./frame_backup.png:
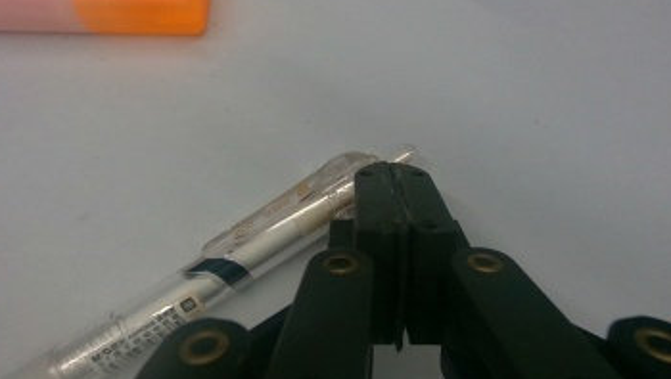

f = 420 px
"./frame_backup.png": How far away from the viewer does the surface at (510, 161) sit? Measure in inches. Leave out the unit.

5

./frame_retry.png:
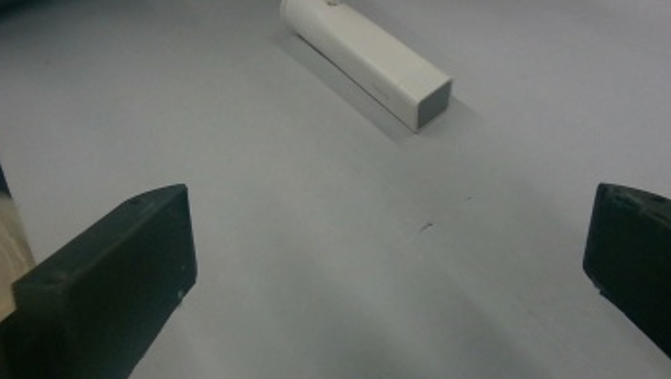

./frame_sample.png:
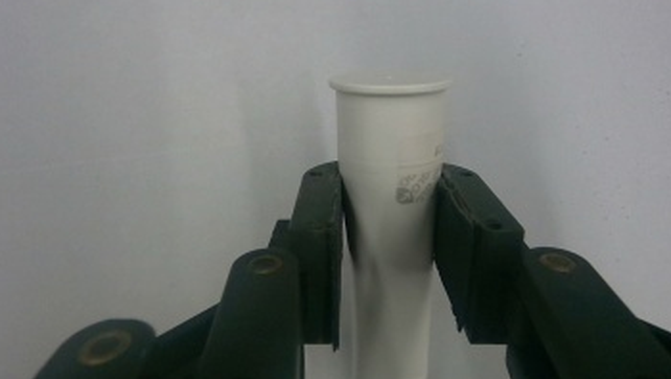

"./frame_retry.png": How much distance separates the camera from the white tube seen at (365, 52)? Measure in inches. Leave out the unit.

6

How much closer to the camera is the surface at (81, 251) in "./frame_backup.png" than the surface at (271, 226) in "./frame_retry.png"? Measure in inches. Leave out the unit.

2

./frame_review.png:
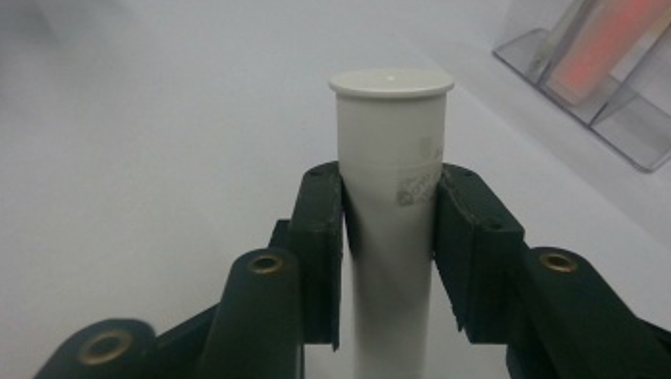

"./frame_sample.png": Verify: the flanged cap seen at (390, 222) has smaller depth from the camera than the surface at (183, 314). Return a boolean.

True

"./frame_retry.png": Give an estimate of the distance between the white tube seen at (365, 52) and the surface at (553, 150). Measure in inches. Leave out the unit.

3

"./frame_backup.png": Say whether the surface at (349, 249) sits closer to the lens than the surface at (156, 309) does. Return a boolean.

True

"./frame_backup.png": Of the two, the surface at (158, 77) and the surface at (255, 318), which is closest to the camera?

surface at (255, 318)

